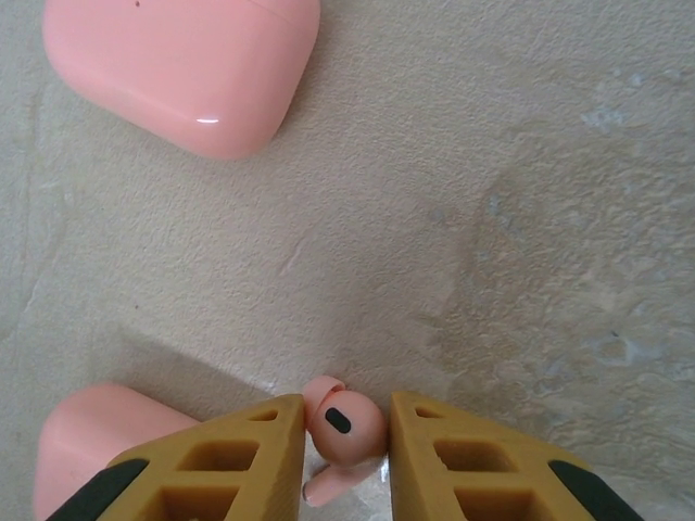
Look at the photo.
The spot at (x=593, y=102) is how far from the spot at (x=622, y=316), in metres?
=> 0.041 metres
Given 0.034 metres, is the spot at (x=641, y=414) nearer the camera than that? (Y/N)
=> N
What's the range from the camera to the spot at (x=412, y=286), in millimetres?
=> Its depth is about 92 millimetres.
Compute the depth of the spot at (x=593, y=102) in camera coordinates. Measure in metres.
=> About 0.079 metres.
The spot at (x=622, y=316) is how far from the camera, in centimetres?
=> It's 8.0 centimetres away.
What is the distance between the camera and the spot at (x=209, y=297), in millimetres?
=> About 108 millimetres.
